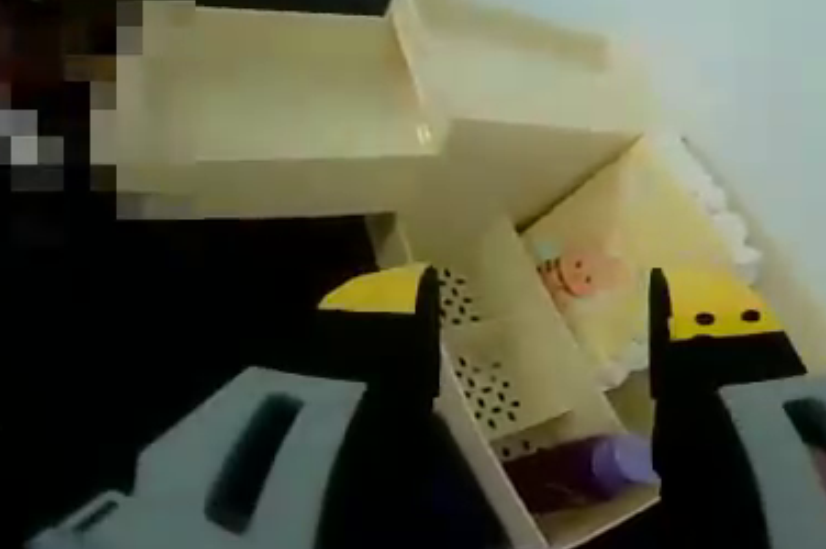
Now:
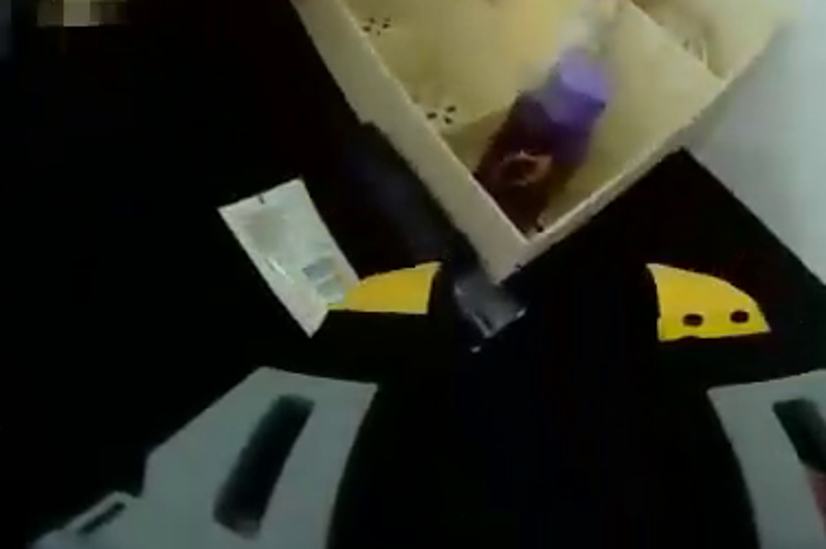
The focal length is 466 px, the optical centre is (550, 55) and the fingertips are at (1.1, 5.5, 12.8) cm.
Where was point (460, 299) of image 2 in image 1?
out of view
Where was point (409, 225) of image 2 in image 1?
[448, 501]
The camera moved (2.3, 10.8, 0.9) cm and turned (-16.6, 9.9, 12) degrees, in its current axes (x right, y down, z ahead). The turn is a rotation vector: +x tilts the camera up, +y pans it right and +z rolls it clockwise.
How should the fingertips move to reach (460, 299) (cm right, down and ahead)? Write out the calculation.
In image 1: out of view, so can't triangulate
Depth by eye ≈ 16.9 cm
Right of the camera ≈ -3.7 cm
Down from the camera ≈ 10.0 cm
From the fingertips = (right, down, depth) - fingertips = (-3.7, 10.0, 16.9) - (1.1, 5.5, 12.8) = (-4.8, 4.5, 4.1) cm
Between the fingers? no
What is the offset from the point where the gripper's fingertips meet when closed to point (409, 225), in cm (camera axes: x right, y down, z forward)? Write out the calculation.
In image 1: (448, 501)
Lens distortion: too large to triangulate
Depth by eye ≈ 18.3 cm
Right of the camera ≈ -6.0 cm
Down from the camera ≈ 7.2 cm
From the fingertips = (right, down, depth) - fingertips = (-6.0, 7.2, 18.3) - (1.1, 5.5, 12.8) = (-7.1, 1.7, 5.5) cm
Between the fingers? no
